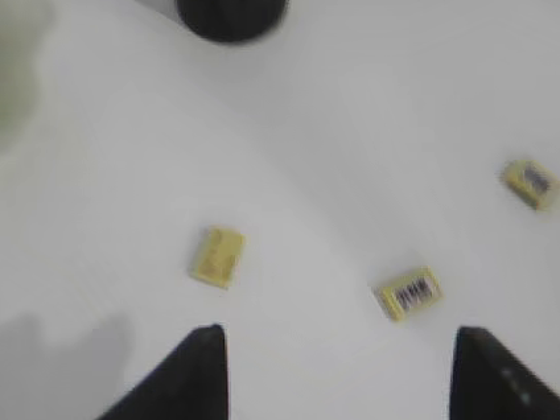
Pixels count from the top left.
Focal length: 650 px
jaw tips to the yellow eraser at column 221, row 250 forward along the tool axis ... 23.5 centimetres
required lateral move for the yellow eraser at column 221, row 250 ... left
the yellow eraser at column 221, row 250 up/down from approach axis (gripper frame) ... down: 8.8 centimetres
